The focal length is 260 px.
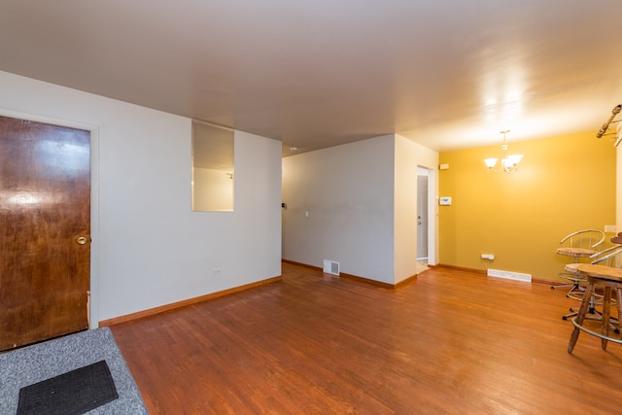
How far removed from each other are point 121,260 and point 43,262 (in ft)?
2.06

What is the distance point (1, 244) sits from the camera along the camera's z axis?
2287 millimetres

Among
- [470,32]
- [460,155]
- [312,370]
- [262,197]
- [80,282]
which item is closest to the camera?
[470,32]

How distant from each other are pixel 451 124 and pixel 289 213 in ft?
12.0

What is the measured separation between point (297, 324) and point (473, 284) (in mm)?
3343

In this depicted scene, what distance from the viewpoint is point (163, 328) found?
110 inches

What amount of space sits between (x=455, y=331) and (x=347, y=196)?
9.01 feet

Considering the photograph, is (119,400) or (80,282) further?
(80,282)

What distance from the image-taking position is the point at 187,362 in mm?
2209

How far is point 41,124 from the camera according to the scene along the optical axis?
98.1 inches

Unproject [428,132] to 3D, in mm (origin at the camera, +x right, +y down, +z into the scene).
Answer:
(1899, -1214, 4160)

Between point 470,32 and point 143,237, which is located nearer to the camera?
point 470,32

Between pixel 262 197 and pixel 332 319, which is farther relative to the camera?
pixel 262 197

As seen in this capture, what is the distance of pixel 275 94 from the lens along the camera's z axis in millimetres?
2771

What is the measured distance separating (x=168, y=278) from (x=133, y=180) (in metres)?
1.29

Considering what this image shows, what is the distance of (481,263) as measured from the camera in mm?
5129

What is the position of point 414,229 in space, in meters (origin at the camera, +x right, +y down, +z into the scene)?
(1.94, 0.42, 4.82)

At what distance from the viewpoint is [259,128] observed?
3965 millimetres

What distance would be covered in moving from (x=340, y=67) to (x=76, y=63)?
225 cm

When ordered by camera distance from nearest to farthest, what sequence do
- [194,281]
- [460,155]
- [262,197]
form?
[194,281] → [262,197] → [460,155]

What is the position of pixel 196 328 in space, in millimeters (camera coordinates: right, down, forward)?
(-1255, 1325, 2820)

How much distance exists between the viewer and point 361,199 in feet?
15.3

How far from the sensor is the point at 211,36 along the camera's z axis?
5.98ft
